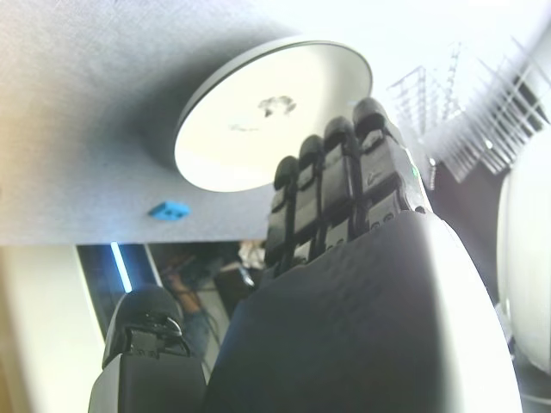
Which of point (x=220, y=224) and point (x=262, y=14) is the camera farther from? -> Farther: point (x=220, y=224)
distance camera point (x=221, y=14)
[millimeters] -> Maybe 165 millimetres.
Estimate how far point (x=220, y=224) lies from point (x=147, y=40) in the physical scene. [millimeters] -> It comes to 339 millimetres.
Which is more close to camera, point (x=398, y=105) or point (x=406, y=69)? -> Should be point (x=406, y=69).
